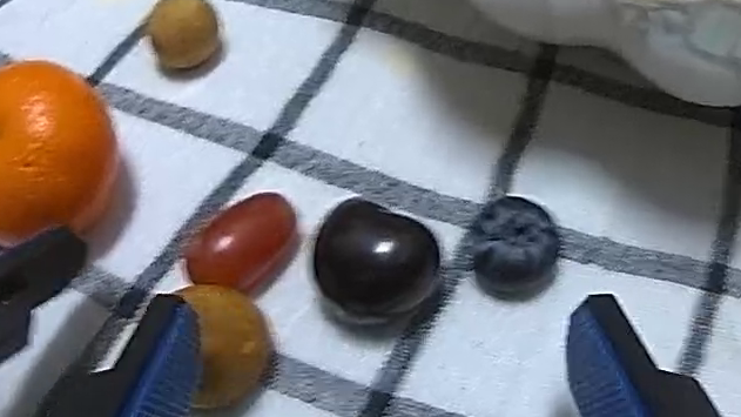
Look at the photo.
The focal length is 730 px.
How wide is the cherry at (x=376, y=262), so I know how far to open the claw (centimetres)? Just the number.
2.7
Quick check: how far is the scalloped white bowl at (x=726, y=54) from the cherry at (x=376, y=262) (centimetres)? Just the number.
8.5
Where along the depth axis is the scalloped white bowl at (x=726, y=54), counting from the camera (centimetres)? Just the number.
13.8
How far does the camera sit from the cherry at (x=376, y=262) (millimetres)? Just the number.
147
